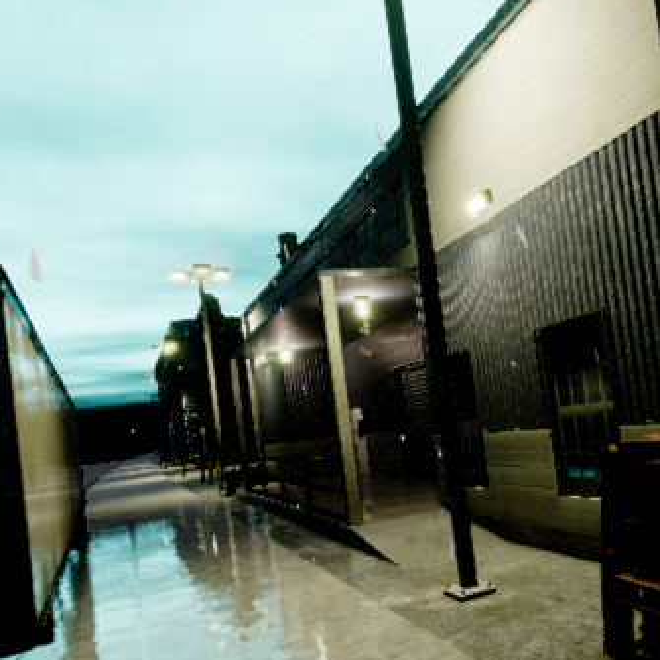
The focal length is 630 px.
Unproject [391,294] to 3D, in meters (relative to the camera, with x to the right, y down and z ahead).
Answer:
(1.53, -0.81, 15.12)

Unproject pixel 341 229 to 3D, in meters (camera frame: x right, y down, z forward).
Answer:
(0.44, -2.61, 17.23)

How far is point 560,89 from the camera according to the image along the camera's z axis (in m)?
8.38

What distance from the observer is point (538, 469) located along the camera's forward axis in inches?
362

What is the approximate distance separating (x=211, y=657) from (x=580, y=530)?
5.12 m

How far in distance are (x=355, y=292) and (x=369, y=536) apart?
18.5ft

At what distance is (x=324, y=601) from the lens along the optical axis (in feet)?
24.9

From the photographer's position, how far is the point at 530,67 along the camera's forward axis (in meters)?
9.00

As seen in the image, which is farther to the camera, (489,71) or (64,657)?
(489,71)

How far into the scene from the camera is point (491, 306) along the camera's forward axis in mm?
10295

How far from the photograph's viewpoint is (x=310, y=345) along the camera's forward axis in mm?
22940

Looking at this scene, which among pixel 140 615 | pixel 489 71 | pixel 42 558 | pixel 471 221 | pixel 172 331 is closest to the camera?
pixel 42 558

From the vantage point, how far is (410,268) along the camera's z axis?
1319 centimetres

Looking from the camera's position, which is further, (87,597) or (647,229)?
(87,597)

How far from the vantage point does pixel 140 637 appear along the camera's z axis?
7.45 m

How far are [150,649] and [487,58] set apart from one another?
30.9ft

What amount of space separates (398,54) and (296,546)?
9237mm

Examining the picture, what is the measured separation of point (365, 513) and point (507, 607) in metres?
6.77

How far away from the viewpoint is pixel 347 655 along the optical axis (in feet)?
18.5

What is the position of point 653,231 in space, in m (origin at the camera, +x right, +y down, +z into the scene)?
(3.73, -1.15, 6.87)

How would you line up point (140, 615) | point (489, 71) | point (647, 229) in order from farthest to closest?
point (489, 71)
point (140, 615)
point (647, 229)

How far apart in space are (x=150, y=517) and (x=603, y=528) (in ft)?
59.9
